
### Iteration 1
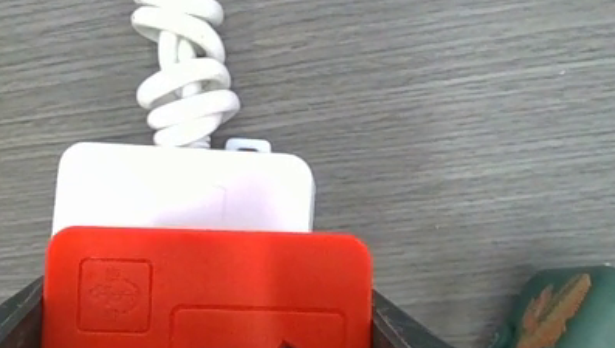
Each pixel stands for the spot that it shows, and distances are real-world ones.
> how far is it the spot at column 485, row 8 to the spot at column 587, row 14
33 mm
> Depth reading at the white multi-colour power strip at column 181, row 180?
200 mm
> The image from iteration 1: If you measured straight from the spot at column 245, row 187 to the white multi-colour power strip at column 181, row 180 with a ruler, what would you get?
19 mm

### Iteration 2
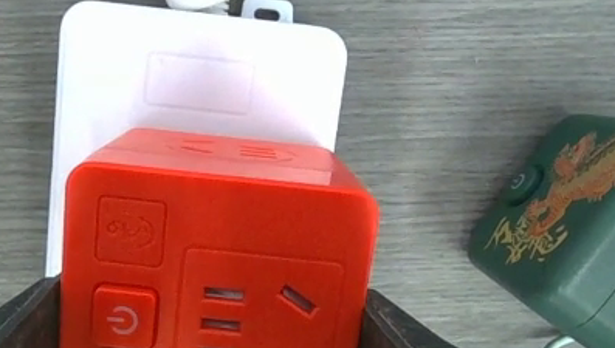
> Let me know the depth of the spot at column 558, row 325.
181 mm

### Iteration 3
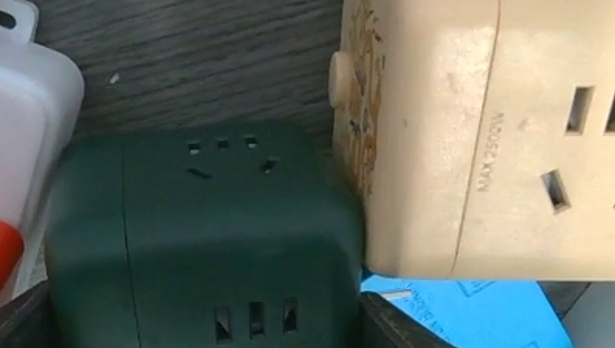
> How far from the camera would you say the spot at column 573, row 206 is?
122 mm
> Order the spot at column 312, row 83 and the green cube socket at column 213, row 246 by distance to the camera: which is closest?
The green cube socket at column 213, row 246
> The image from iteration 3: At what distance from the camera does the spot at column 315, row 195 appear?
126 mm

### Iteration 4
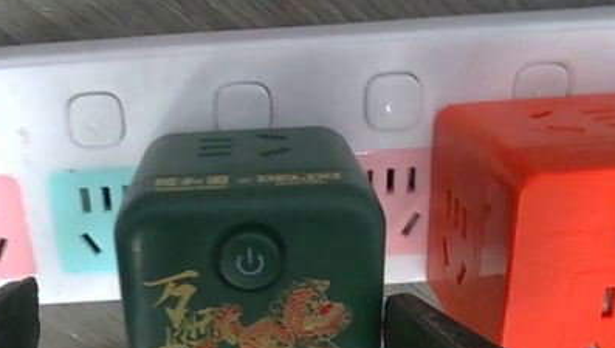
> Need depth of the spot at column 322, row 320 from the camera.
147 mm

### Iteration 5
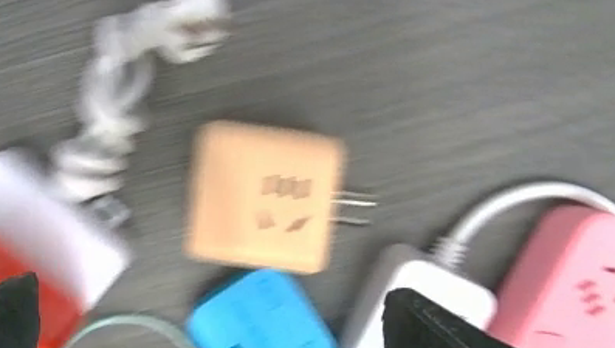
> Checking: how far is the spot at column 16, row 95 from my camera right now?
310 mm

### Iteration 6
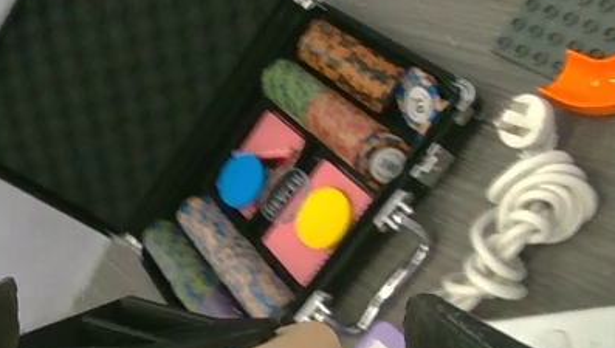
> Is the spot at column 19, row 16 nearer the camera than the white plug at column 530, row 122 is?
No
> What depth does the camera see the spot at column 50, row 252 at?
775 mm
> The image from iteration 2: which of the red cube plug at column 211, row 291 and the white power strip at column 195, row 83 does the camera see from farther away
The white power strip
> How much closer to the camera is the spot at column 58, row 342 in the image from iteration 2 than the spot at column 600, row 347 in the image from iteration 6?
260 mm
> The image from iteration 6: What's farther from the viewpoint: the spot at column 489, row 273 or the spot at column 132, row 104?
The spot at column 132, row 104
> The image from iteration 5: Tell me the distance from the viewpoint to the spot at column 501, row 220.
339 mm
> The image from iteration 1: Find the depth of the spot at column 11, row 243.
225 mm
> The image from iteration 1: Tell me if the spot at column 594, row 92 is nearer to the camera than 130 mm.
No
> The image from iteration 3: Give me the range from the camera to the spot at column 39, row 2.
153 mm
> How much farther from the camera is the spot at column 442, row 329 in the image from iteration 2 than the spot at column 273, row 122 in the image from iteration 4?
39 mm
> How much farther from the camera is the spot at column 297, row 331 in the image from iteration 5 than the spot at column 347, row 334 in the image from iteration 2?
188 mm
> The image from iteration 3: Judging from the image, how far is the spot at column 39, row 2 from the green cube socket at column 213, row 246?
78 mm
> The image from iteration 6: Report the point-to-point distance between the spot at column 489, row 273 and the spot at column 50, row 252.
545 mm
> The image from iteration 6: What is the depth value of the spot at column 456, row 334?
117 mm
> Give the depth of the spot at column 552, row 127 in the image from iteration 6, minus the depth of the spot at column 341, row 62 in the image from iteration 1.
214 mm
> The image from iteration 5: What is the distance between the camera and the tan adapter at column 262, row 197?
270 mm
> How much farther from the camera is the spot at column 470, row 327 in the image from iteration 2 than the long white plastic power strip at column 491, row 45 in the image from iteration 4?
39 mm
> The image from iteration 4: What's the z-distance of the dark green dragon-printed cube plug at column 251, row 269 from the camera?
140 mm
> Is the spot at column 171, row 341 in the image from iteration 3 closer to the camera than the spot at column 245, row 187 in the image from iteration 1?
Yes
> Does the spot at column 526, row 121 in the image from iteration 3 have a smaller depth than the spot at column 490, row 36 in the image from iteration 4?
Yes
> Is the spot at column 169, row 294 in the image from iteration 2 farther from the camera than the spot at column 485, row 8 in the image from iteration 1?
No
